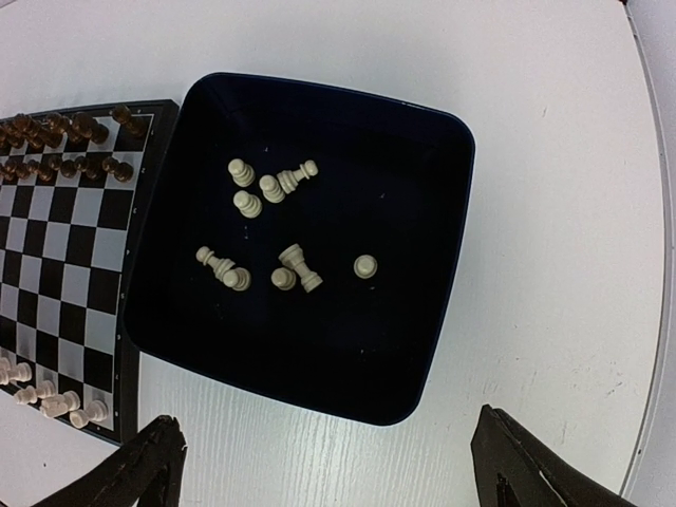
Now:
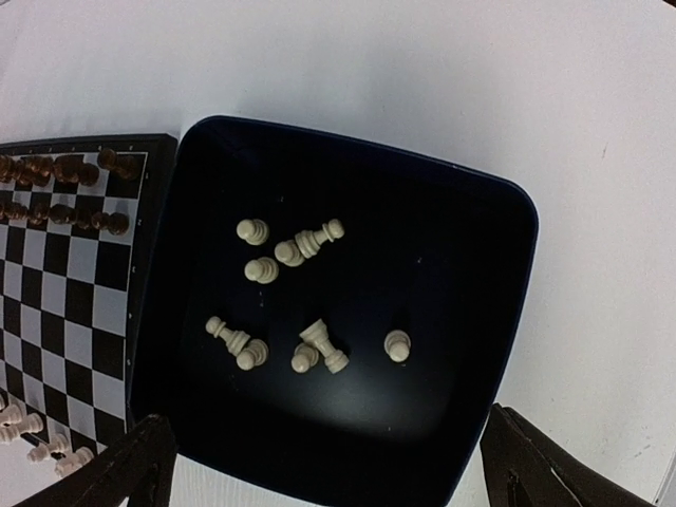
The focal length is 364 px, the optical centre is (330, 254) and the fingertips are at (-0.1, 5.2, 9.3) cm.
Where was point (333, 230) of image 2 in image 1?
[309, 169]
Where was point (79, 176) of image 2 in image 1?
[93, 132]
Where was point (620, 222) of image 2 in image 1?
[563, 171]
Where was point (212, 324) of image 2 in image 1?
[202, 253]
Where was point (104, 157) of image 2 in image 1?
[118, 112]
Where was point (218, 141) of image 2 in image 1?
[215, 100]
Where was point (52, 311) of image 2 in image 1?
[53, 257]
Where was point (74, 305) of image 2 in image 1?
[75, 249]
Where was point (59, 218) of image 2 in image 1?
[69, 170]
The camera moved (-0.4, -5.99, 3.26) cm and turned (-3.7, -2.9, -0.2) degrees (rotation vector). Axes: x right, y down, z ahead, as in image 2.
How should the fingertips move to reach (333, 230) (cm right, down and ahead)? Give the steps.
Match in image 1: (309, 169)
Lens distortion: small
Without the rotation = (309, 169) rotated by (3.7, 2.9, 0.2) degrees = (328, 144)
Disparity in y = 144 - 230 = -86 px
Pixels from centre = 144 - 254 = -110 px
Depth = (focal length * move down - pixels from centre * move ahead) / disparity = (364 * (-5.99) - (-110) * 3.26) / (-86) = (-2180.36 - (-358.6)) / (-86) = -1821.76 / (-86) = 21.2 cm
Right of the camera = (x - centre x) * depth / focal length = (333 - 330) * 21.2 / 364 = 0.2 cm
Down from the camera = (y - centre y) * depth / focal length = (230 - 254) * 21.2 / 364 = -1.4 cm
Offset = (right, down, depth) - fingertips = (0.2, -1.4, 21.2) - (-0.1, 5.2, 9.3) = (0.3, -6.6, 11.9) cm
Would the fingertips close on that exact spot? no
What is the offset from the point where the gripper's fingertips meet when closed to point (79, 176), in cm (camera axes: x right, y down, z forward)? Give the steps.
Match in image 1: (93, 132)
Lens distortion: too large to triangulate
Depth ≈ 20.9 cm
Right of the camera ≈ -17.5 cm
Down from the camera ≈ -5.4 cm
Offset = (right, down, depth) - fingertips = (-17.5, -5.4, 20.9) - (-0.1, 5.2, 9.3) = (-17.4, -10.6, 11.6) cm
Would the fingertips close on that exact spot? no
